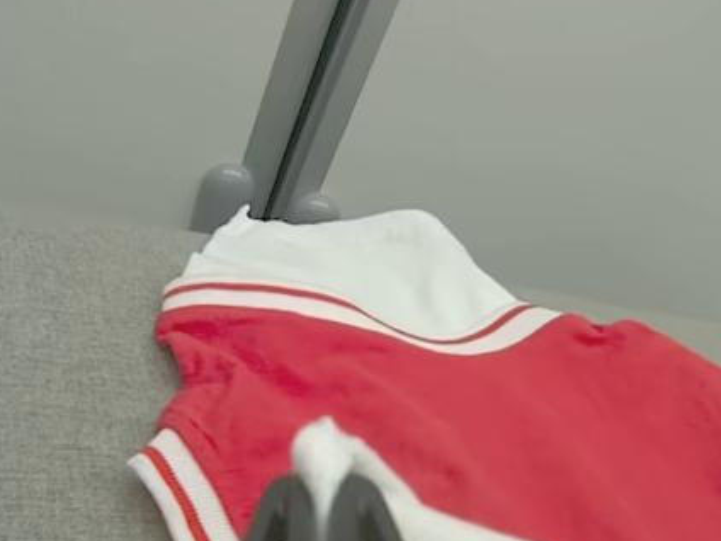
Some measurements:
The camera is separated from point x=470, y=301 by 31 centimeters.
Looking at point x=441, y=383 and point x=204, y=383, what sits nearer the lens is point x=204, y=383.
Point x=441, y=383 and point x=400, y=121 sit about 40 centimeters from each other.
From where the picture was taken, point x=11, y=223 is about 27 centimeters away.
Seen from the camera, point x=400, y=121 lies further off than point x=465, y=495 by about 42 centimeters.
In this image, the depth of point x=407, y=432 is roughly 23 centimeters.
